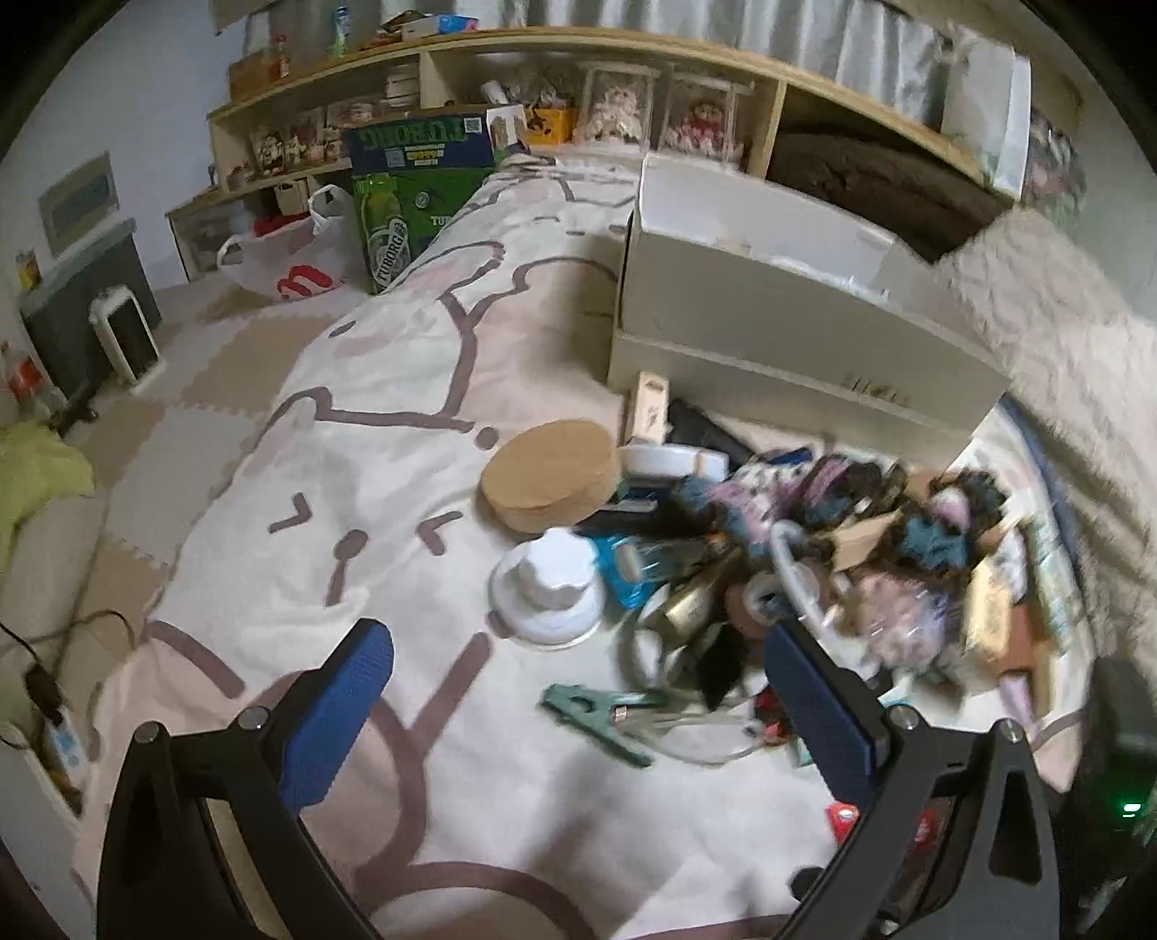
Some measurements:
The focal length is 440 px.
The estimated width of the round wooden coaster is 6.2 cm.
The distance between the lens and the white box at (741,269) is 20.4 cm.
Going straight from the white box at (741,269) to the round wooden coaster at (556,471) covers 14.7 cm.
